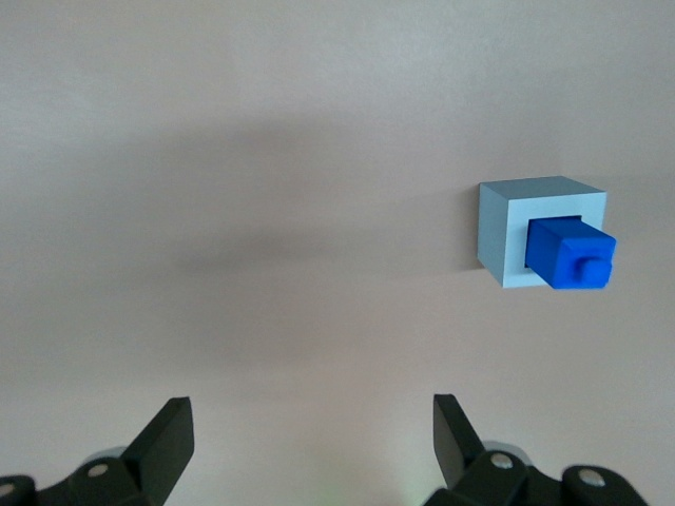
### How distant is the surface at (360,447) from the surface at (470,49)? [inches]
20.9 inches

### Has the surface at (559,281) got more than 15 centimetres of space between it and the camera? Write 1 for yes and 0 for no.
1

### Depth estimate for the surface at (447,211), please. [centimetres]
46.4 centimetres

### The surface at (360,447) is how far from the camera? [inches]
23.2 inches

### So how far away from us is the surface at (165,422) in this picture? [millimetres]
121 millimetres

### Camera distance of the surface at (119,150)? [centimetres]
43.5 centimetres

